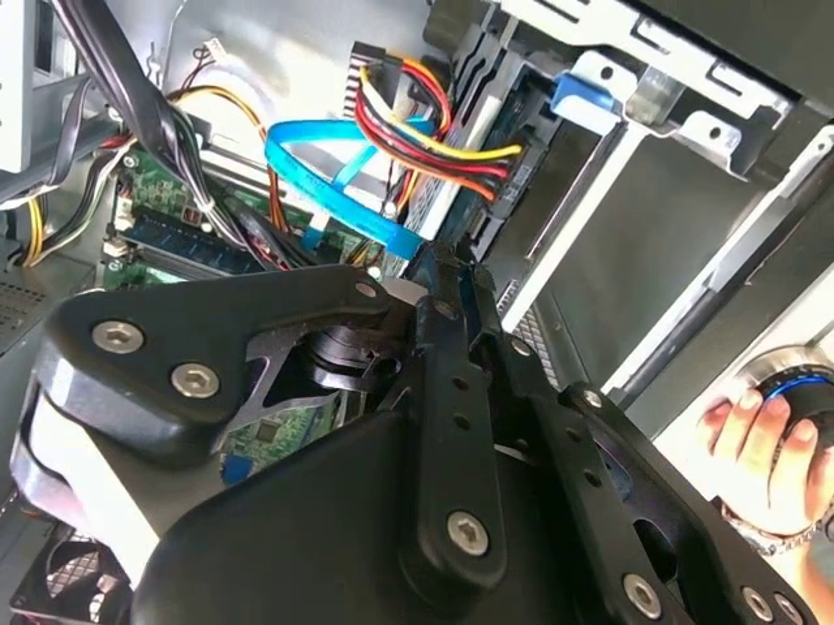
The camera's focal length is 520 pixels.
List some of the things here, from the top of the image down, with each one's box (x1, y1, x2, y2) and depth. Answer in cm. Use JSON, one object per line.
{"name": "multicolored wire bundle", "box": [356, 59, 523, 210], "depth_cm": 14.8}
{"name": "black cable bundle", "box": [46, 78, 90, 186], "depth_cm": 21.1}
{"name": "green circuit board", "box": [124, 150, 379, 262], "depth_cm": 29.4}
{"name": "black cable bundle", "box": [43, 154, 112, 253], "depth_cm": 29.8}
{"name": "black cable bundle", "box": [208, 178, 322, 270], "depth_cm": 24.9}
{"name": "multicolored wire bundle", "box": [22, 198, 46, 267], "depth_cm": 27.5}
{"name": "green circuit board", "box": [102, 260, 181, 290], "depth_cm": 32.4}
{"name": "green circuit board", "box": [222, 392, 343, 473], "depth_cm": 40.8}
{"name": "metal bracelet", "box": [721, 503, 822, 556], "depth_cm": 44.0}

